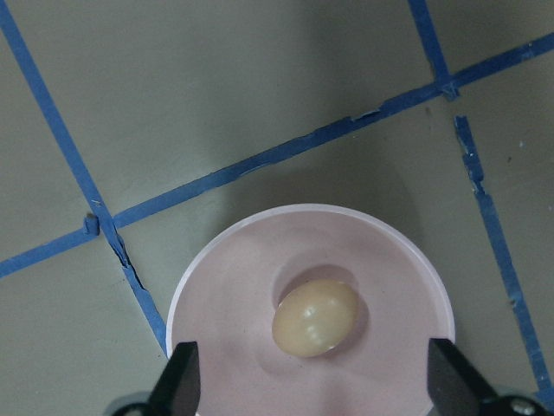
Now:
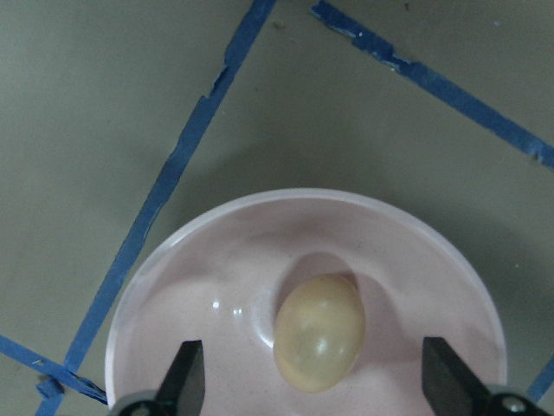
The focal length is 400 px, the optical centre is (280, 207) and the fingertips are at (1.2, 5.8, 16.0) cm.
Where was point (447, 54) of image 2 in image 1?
[509, 204]
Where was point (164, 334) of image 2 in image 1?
[218, 257]
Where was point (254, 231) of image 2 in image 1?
[322, 227]
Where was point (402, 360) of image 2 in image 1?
[348, 370]
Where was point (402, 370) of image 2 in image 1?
[343, 376]
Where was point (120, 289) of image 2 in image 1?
[196, 197]
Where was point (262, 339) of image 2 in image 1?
[266, 295]
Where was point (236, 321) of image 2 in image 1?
[259, 272]
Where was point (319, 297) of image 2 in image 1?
[332, 296]
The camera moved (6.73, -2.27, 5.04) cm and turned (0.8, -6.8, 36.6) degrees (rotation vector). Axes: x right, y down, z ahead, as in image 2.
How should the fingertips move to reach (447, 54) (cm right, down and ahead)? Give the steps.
Same point in image 1: (509, 204)
Lens distortion: small
Corrected for the turn = (509, 204) rotated by (-0.8, 6.8, -36.6) degrees = (523, 48)
Shift in x = 523 - 447 = 76 px
Pixels from centre = 523 - 280 = 243 px
Depth = (focal length × move right - pixels from centre × move ahead) / shift = (400 × 6.73 - 243 × 5.04) / 76 = (2692 - 1224.72) / 76 = 1467.28 / 76 = 19.3 cm
Right of the camera = (x - centre x) × depth / focal length = (447 - 280) × 19.3 / 400 = 8.1 cm
Down from the camera = (y - centre y) × depth / focal length = (54 - 207) × 19.3 / 400 = -7.4 cm
From the fingertips = (right, down, depth) - fingertips = (8.1, -7.4, 19.3) - (1.2, 5.8, 16.0) = (6.9, -13.2, 3.3) cm
Would the fingertips close on that exact spot? no
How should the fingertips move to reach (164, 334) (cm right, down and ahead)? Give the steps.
Same point in image 1: (218, 257)
Lens distortion: small
Corrected for the turn = (218, 257) rotated by (-0.8, 6.8, -36.6) degrees = (306, 274)
Shift in x = 306 - 164 = 142 px
Pixels from centre = 306 - 280 = 26 px
Depth = (focal length × move right - pixels from centre × move ahead) / shift = (400 × 6.73 - 26 × 5.04) / 142 = (2692 - 131.04) / 142 = 2560.96 / 142 = 18.0 cm
Right of the camera = (x - centre x) × depth / focal length = (164 - 280) × 18.0 / 400 = -5.2 cm
Down from the camera = (y - centre y) × depth / focal length = (334 - 207) × 18.0 / 400 = 5.7 cm
From the fingertips = (right, down, depth) - fingertips = (-5.2, 5.7, 18.0) - (1.2, 5.8, 16.0) = (-6.4, -0.1, 2.0) cm
Would the fingertips close on that exact spot? no
